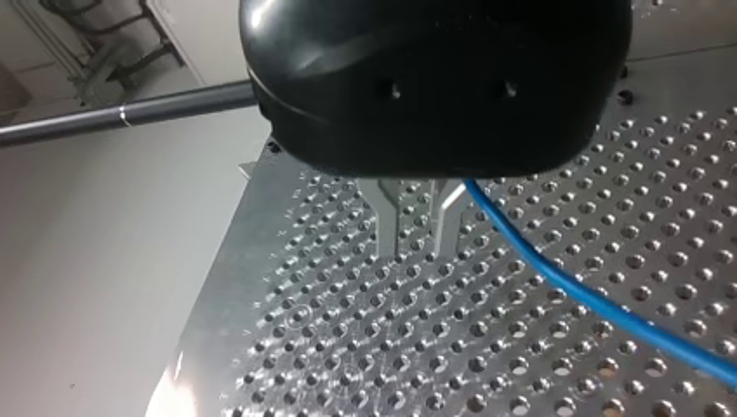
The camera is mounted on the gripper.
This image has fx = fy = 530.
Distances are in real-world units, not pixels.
The direct distance between the spot at pixel [155, 346] and the spot at pixel [668, 377] works out to 124 cm.
The direct distance between the spot at pixel [65, 297] and the spot at pixel [623, 271] works out to 158 cm.
The direct distance between the spot at pixel [527, 284] and the spot at pixel [703, 256] works out to 9 cm.
The estimated depth of the spot at pixel [668, 377] from the camera is 24 cm.
Of the spot at pixel [623, 271] and the spot at pixel [65, 297], the one farther from the camera is the spot at pixel [65, 297].
Between the spot at pixel [527, 284] and the spot at pixel [155, 346], the one lying at greater depth is the spot at pixel [155, 346].
